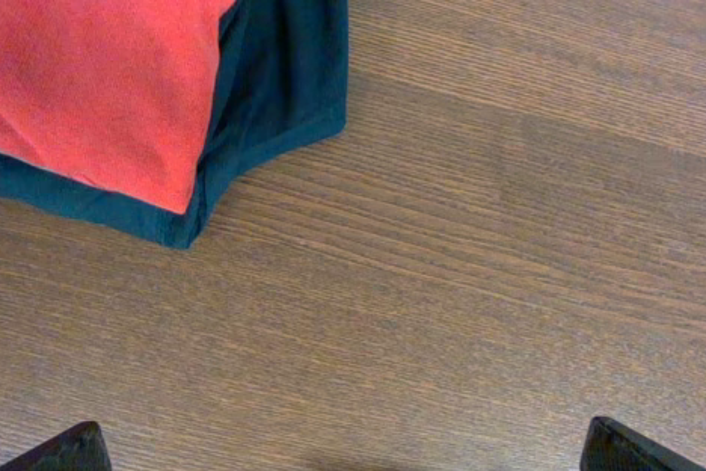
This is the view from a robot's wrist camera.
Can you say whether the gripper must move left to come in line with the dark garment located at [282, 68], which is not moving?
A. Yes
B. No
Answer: A. Yes
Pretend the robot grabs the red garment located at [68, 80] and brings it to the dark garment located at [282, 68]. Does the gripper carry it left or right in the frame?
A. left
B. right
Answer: B. right
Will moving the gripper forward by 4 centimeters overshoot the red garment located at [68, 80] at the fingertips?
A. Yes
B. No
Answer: B. No
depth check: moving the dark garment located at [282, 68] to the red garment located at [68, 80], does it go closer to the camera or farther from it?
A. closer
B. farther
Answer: A. closer
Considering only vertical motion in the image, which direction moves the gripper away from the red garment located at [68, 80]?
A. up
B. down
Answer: B. down
